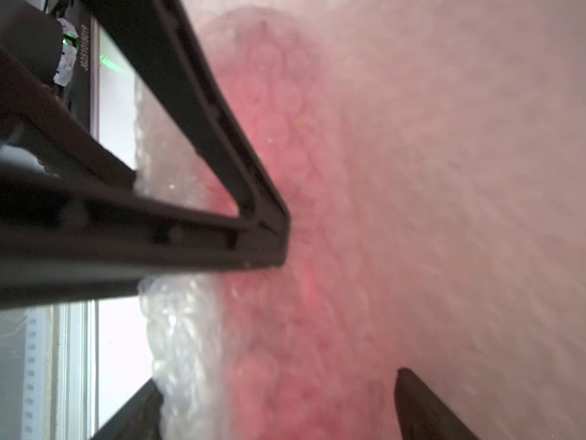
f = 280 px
The distance between the lens and the point at (487,75) is 10cm.
From the camera's viewpoint, the farther of the point at (388,209) and the point at (69,356) is the point at (69,356).
The distance from the camera to the point at (67,328) comes out to 24cm.
The distance from the camera to the point at (184,429) is 7cm.
The depth of the point at (470,375) is 9cm.
In camera coordinates, the point at (583,437) has a depth of 8cm.
The Euclidean distance from the point at (487,75) to the point at (388,209) measures 5cm.
